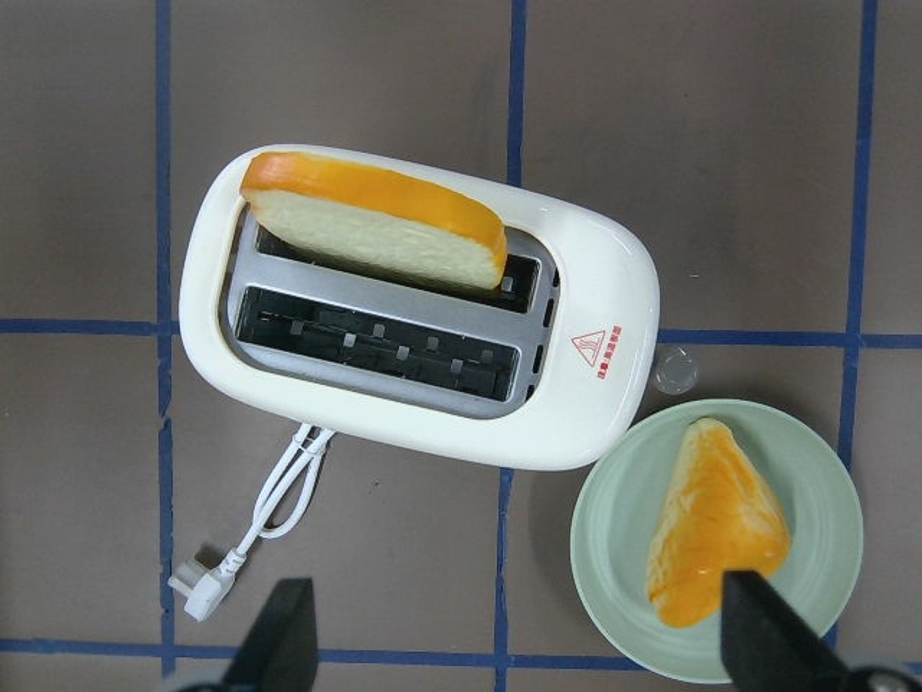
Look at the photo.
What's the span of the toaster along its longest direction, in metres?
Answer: 0.22 m.
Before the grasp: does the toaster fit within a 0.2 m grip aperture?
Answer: Yes.
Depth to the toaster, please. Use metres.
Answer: 0.31 m.
